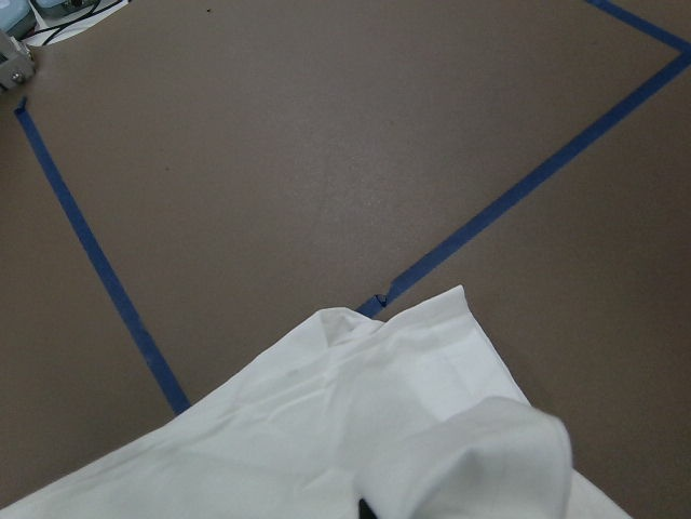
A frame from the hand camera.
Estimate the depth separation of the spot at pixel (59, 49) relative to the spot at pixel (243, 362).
7.0 in
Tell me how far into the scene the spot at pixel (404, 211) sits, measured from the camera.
12.4 in
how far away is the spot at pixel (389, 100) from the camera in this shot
14.2 in
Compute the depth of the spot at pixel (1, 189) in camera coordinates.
15.4 in
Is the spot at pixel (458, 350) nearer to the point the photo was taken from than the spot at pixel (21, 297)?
yes
